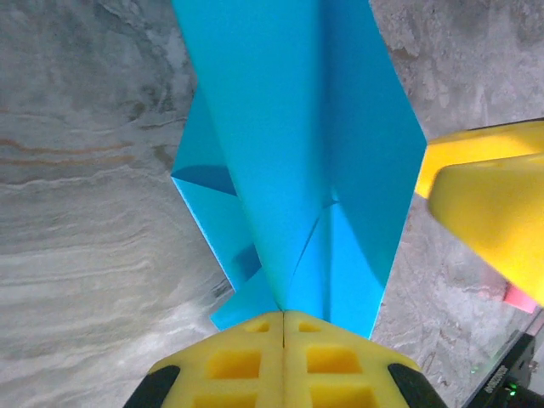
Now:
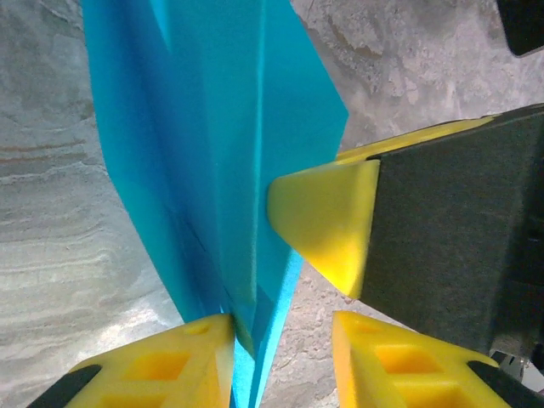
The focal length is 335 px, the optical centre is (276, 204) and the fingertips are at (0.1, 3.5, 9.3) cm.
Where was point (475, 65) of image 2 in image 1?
[504, 68]
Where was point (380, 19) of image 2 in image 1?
[418, 19]
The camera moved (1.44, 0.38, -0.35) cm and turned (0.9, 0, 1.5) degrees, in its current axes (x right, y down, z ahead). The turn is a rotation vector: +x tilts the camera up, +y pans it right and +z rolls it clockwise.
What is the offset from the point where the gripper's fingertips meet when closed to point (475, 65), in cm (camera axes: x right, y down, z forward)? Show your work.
Match in image 1: (504, 68)
Lens distortion: small
Without the rotation = (504, 68) rotated by (-0.9, 0, -1.5) degrees = (499, 68)
Shift in x = 499 - 475 = 24 px
Pixels from centre = 499 - 276 = 223 px
Depth = (focal length · move right - pixels from centre · move ahead) / shift = (335 · 1.44 - 223 · (-0.35)) / 24 = (482.4 - (-78.05)) / 24 = 560.45 / 24 = 23.4 cm
Right of the camera ≈ 14.2 cm
Down from the camera ≈ -9.8 cm
From the fingertips = (right, down, depth) - fingertips = (14.2, -9.8, 23.4) - (0.1, 3.5, 9.3) = (14.1, -13.3, 14.1) cm
Would the fingertips close on that exact spot? no
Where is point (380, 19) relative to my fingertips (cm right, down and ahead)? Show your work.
Match in image 1: (418, 19)
Lens distortion: small
Without the rotation = (418, 19) rotated by (-0.9, 0, -1.5) degrees = (412, 22)
Shift in x = 412 - 380 = 32 px
Pixels from centre = 412 - 276 = 136 px
Depth = (focal length · move right - pixels from centre · move ahead) / shift = (335 · 1.44 - 136 · (-0.35)) / 32 = (482.4 - (-47.6)) / 32 = 530 / 32 = 16.6 cm
Right of the camera = (x - centre x) · depth / focal length = (380 - 276) · 16.6 / 335 = 5.2 cm
Down from the camera = (y - centre y) · depth / focal length = (19 - 204) · 16.6 / 335 = -9.2 cm
From the fingertips = (right, down, depth) - fingertips = (5.2, -9.2, 16.6) - (0.1, 3.5, 9.3) = (5.1, -12.7, 7.3) cm
Would the fingertips close on that exact spot? no
